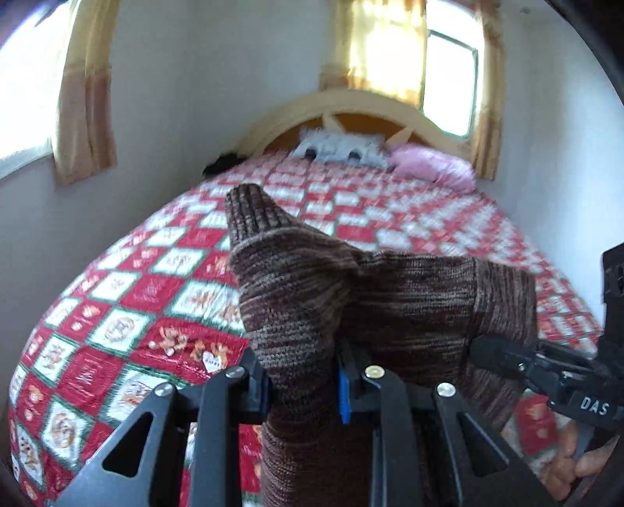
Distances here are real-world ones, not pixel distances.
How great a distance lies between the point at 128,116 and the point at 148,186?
1.688 ft

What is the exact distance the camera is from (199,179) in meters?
1.807

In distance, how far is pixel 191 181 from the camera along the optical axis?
1.790m

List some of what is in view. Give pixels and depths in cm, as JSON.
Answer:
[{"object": "pink pillow", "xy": [433, 166], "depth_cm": 119.8}, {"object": "grey-white pillow", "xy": [337, 148], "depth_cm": 132.7}, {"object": "brown striped knitted garment", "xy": [390, 296], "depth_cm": 12.6}]

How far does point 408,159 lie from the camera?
4.092 ft

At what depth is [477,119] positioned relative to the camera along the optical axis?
1.219 m

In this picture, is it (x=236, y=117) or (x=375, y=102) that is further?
(x=236, y=117)

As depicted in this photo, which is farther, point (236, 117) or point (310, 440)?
point (236, 117)

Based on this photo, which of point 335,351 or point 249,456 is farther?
point 249,456

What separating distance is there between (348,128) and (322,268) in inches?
67.59

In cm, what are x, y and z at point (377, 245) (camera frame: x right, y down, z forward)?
(16.4, -4.5, 51.5)

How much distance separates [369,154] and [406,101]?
0.612 m

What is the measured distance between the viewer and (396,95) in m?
1.324

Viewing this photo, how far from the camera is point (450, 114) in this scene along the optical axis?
1369 millimetres

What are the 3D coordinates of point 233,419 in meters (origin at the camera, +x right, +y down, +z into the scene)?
(-0.023, 0.049, 0.062)

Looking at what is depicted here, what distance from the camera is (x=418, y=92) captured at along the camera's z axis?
126.6 centimetres

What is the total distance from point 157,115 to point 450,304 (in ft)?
6.009

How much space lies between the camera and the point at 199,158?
1725 mm
